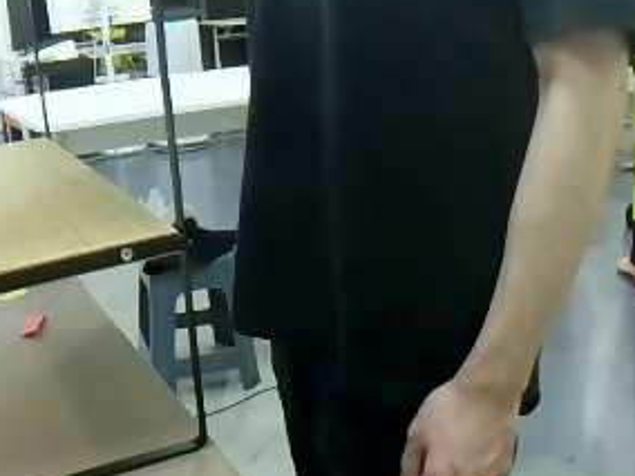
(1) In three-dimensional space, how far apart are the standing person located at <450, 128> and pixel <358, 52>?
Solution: 3.4 inches
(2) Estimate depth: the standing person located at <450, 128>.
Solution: That's 22.4 inches.
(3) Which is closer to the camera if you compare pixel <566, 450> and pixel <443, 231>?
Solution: Looks like pixel <443, 231>.
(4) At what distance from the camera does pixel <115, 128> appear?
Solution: About 73.7 inches from the camera.
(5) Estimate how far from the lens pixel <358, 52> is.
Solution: It's roughly 22.8 inches from the lens.
